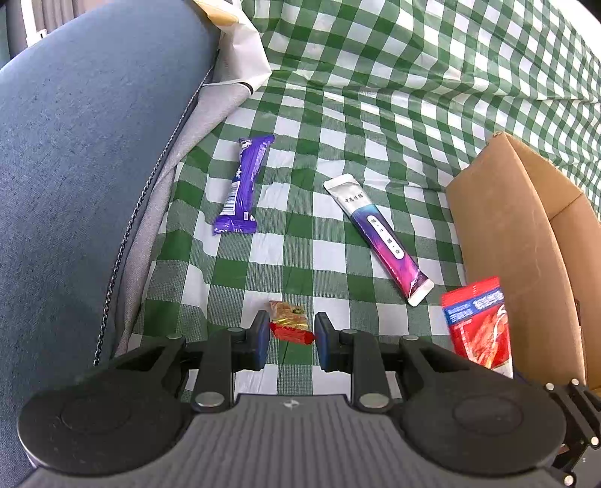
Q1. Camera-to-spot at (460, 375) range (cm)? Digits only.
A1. 6.1

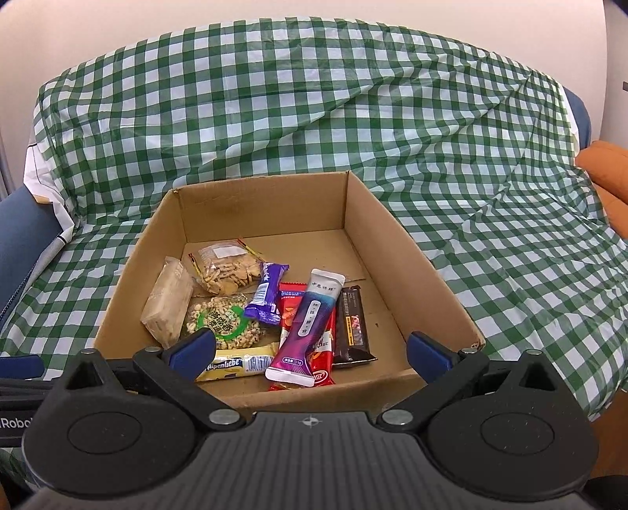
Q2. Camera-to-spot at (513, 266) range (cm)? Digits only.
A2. 45.9

